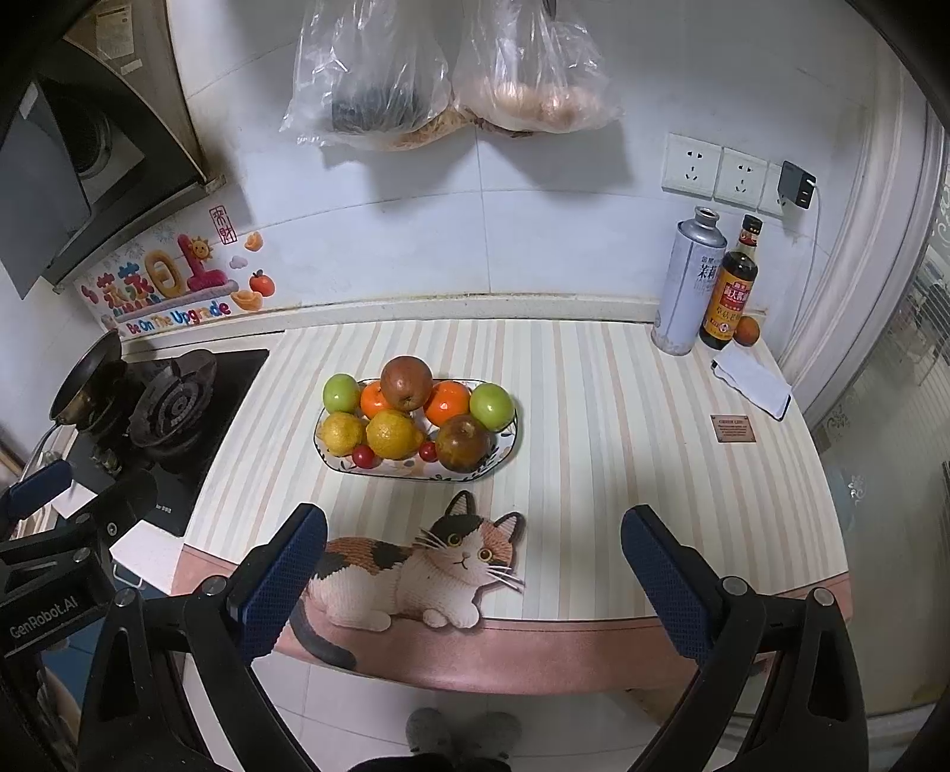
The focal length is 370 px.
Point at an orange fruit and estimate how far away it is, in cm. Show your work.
Pixel: (446, 403)
Endpoints: (424, 412), (467, 389)
Size in pixels = √((467 − 424)² + (412 − 389)²) = 49 px
Real size ≈ 6.2 cm
Distance = focal length × real size ÷ size in pixels = 370 × 6.2 ÷ 49 = 46.8 cm
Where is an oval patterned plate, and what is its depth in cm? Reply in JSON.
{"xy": [414, 467], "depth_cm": 45.7}
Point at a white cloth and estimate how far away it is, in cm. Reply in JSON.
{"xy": [766, 389], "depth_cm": 47.0}
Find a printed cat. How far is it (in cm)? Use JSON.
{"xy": [364, 580], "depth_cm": 37.8}
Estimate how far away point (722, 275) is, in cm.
46.0
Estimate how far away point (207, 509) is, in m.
0.444
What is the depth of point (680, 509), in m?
0.391
